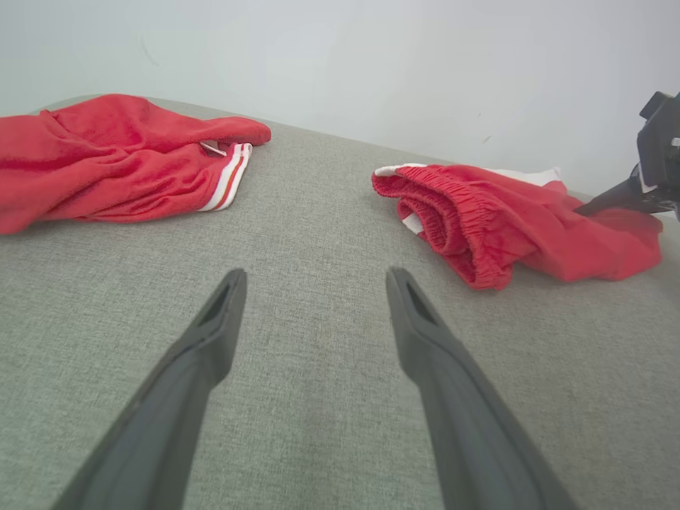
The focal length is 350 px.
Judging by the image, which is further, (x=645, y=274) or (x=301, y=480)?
(x=645, y=274)

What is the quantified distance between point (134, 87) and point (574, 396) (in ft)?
2.327

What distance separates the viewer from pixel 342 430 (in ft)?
0.527

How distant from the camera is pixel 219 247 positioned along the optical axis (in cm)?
22.0

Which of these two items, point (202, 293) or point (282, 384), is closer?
point (282, 384)

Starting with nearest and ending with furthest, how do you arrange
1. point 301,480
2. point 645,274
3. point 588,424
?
point 301,480
point 588,424
point 645,274

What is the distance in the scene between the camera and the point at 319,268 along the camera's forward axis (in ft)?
0.738

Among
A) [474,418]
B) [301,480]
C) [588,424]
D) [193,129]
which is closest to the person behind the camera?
[474,418]

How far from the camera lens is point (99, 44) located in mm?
526

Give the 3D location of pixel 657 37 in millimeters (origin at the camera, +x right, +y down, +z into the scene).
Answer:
(463, -318, 518)

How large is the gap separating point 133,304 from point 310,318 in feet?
0.323

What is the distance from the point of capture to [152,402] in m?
0.063

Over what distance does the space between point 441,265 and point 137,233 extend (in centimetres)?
20.9

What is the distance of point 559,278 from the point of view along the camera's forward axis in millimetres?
258

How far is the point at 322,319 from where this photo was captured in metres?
0.198

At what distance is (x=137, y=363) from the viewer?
0.157 metres

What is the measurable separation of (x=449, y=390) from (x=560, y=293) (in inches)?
9.38

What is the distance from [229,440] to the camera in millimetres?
146

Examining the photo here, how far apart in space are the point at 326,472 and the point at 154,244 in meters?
0.165

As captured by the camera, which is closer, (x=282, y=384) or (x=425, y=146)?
(x=282, y=384)

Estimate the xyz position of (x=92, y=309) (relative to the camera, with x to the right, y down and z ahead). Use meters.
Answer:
(-0.132, 0.029, 0.170)

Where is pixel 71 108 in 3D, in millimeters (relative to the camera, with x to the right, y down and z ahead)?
(-205, -113, 246)

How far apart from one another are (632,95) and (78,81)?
0.912 metres
